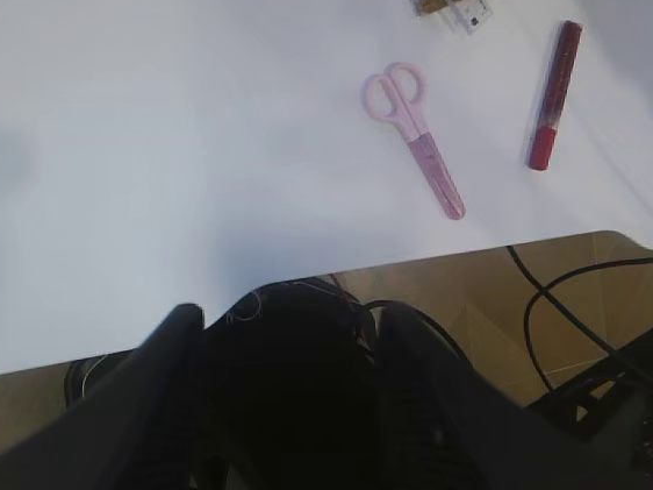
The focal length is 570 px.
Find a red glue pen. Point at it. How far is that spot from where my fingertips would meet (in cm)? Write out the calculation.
Where the fingertips would meet: at (292, 342), depth ≈ 12.0 cm
Red glue pen: at (554, 93), depth ≈ 46.3 cm
Forward = object depth − fingertip depth = 46.3 − 12.0 = 34.3 cm
Right of the fingertips ≈ 21.7 cm
Down from the fingertips ≈ -11.1 cm
Distance = √(forward² + right² + down²) = √(34.3² + 21.7² + (-11.1)²) = 42.1 cm
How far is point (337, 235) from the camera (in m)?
0.394
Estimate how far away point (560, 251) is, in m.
1.476
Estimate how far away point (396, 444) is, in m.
0.104
